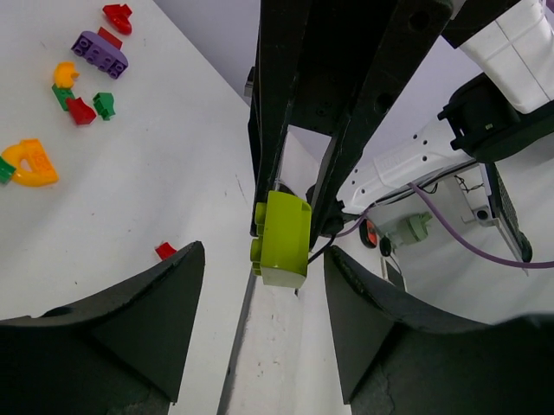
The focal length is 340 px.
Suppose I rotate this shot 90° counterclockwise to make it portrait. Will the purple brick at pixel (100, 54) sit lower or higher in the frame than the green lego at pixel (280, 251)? Lower.
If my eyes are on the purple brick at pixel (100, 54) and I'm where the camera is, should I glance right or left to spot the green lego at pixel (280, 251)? Right.
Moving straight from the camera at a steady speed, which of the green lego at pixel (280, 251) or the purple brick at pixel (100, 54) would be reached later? The purple brick.
